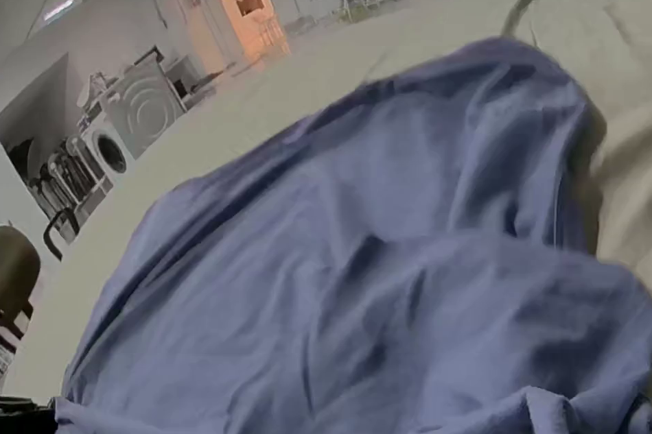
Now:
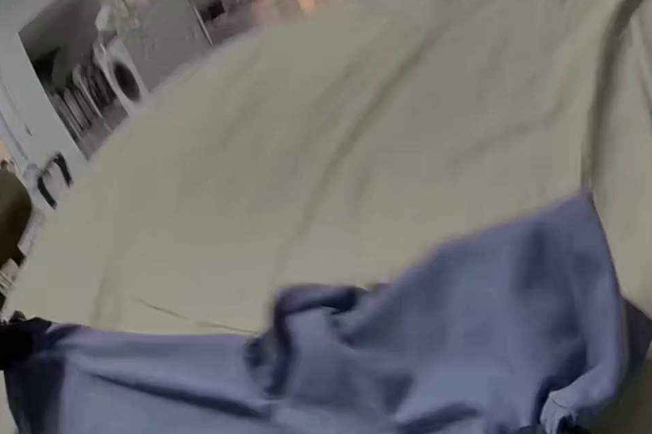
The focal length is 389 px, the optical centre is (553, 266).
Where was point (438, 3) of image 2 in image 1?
[396, 25]
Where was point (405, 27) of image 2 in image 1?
[375, 41]
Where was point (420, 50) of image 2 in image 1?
[390, 48]
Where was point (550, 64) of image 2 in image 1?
[475, 34]
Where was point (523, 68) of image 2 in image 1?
[458, 39]
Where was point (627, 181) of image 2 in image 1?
hidden
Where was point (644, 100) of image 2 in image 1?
[530, 35]
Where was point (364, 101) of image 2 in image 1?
[359, 75]
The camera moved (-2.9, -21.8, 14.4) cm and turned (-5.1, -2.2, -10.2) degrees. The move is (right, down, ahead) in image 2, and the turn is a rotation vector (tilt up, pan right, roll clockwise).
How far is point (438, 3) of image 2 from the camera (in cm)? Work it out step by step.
In image 1: (396, 25)
Lens distortion: too large to triangulate
Depth by eye ≈ 53.9 cm
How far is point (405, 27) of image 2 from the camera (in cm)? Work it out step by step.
In image 1: (375, 41)
Lens distortion: too large to triangulate
Depth by eye ≈ 48.1 cm
